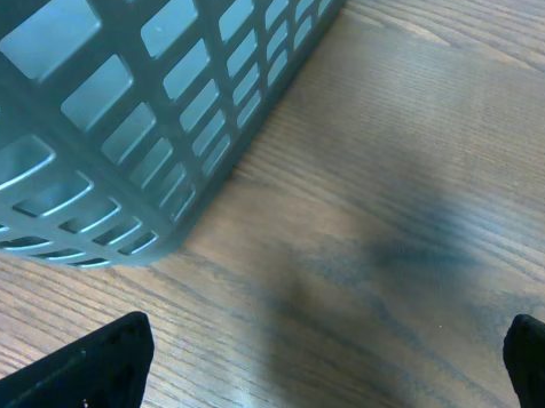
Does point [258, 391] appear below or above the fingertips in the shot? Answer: below
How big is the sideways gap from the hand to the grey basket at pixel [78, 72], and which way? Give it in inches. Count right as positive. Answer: -2.6
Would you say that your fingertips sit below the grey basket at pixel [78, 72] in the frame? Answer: yes
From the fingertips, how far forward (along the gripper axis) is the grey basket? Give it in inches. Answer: 1.4
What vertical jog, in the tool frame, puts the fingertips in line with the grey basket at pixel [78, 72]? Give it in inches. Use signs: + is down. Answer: -2.4
